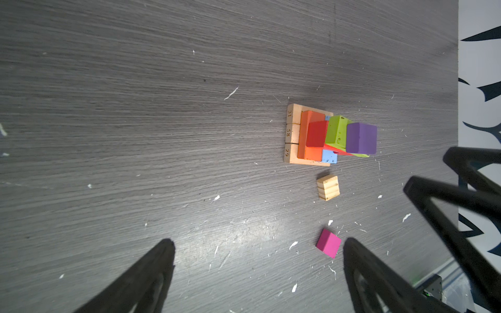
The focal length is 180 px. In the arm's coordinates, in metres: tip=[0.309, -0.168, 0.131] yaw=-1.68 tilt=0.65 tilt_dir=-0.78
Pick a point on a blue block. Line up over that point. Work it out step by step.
Blue block: at (329, 157)
Going straight down, the gripper lands at: (209, 200)
Offset right in the picture ≈ 0.157 m
Offset up in the picture ≈ 0.046 m
Picture right, in the arm's axes = (cos(yaw), sin(yaw)) = (cos(-1.68), sin(-1.68)) = (-0.109, -0.994)
Picture up, in the arm's axes = (-sin(yaw), cos(yaw)) = (0.994, -0.109)
Move = offset right × picture right + offset up × picture up = 0.157 × (-0.109, -0.994) + 0.046 × (0.994, -0.109) = (0.029, -0.161) m
New position = tip + move = (0.309, -0.168) + (0.029, -0.161) = (0.338, -0.329) m
Length of the move = √(0.029² + (-0.161)²) = 0.164 m
Lined up before the move (within 0.02 m)? 0.164 ≥ 0.02, so no
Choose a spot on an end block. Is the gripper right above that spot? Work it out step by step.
End block: at (294, 113)
Going straight down, the gripper lands at: (209, 200)
Offset right in the picture ≈ 0.108 m
Offset up in the picture ≈ 0.100 m
Picture right, in the arm's axes = (cos(yaw), sin(yaw)) = (cos(-1.68), sin(-1.68)) = (-0.109, -0.994)
Picture up, in the arm's axes = (-sin(yaw), cos(yaw)) = (0.994, -0.109)
Move = offset right × picture right + offset up × picture up = 0.108 × (-0.109, -0.994) + 0.100 × (0.994, -0.109) = (0.088, -0.118) m
New position = tip + move = (0.309, -0.168) + (0.088, -0.118) = (0.397, -0.286) m
Length of the move = √(0.088² + (-0.118)²) = 0.147 m
Lined up (within 0.02 m)? 0.147 ≥ 0.02, so no
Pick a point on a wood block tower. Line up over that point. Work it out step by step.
Wood block tower: at (329, 136)
Going straight down, the gripper lands at: (209, 200)
Offset right in the picture ≈ 0.116 m
Offset up in the picture ≈ 0.069 m
Picture right, in the arm's axes = (cos(yaw), sin(yaw)) = (cos(-1.68), sin(-1.68)) = (-0.109, -0.994)
Picture up, in the arm's axes = (-sin(yaw), cos(yaw)) = (0.994, -0.109)
Move = offset right × picture right + offset up × picture up = 0.116 × (-0.109, -0.994) + 0.069 × (0.994, -0.109) = (0.056, -0.123) m
New position = tip + move = (0.309, -0.168) + (0.056, -0.123) = (0.365, -0.291) m
Length of the move = √(0.056² + (-0.123)²) = 0.135 m
Lined up before the move (within 0.02 m)? 0.135 ≥ 0.02, so no
